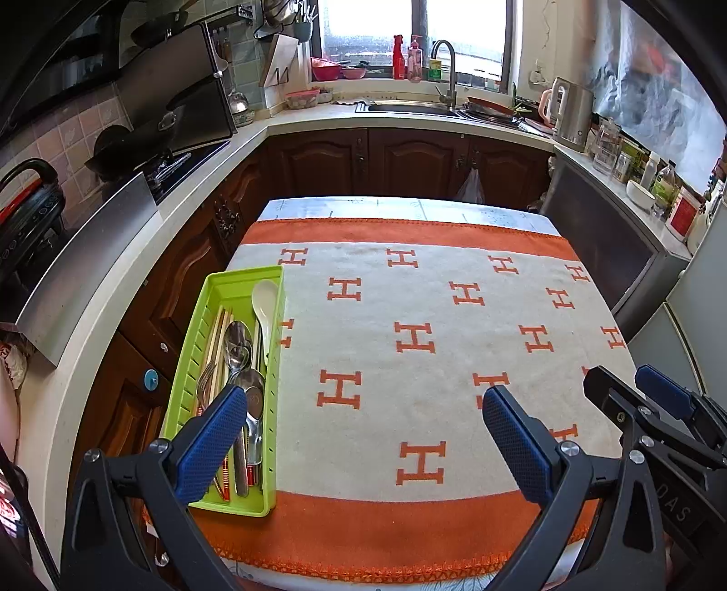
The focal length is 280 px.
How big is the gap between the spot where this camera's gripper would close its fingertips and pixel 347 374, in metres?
0.18

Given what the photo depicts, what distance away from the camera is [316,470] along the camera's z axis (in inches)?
9.28

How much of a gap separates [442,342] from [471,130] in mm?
846

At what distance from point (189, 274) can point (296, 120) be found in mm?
667

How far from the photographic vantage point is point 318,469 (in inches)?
9.30

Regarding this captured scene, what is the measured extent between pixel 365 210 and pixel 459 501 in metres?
0.51

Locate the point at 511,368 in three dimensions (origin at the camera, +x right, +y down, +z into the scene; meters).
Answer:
(0.183, 0.074, 0.300)

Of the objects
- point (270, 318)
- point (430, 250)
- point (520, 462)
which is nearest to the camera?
point (520, 462)

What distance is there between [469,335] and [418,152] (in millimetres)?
790

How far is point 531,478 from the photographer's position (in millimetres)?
62

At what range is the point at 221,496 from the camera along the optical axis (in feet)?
0.68

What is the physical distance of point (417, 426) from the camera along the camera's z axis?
264mm

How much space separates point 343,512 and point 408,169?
1.00 m

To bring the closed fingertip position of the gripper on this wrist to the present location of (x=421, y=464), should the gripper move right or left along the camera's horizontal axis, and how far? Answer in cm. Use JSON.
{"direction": "right", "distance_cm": 5.8}

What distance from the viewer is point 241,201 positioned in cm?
70.3

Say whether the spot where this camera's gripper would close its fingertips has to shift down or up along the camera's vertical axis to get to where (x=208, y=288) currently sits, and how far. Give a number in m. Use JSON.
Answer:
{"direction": "up", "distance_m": 0.062}

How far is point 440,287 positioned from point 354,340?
0.15m

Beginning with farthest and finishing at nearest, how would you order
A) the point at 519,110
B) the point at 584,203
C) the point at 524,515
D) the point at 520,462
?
the point at 519,110
the point at 584,203
the point at 524,515
the point at 520,462

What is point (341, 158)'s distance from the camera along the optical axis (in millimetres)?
886

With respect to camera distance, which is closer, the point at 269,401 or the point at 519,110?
the point at 269,401

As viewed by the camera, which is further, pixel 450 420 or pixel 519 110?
pixel 519 110

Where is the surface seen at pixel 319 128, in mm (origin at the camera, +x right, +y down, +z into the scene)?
(-144, -608, 796)

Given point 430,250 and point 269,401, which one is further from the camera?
point 430,250

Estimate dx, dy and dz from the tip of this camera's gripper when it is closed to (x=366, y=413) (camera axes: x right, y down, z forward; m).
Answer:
(0.005, 0.074, 0.145)

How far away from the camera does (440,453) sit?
0.24m

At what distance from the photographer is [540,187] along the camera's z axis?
90.1 cm

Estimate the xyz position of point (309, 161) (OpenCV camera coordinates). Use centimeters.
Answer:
(-18.8, -52.7, 89.0)
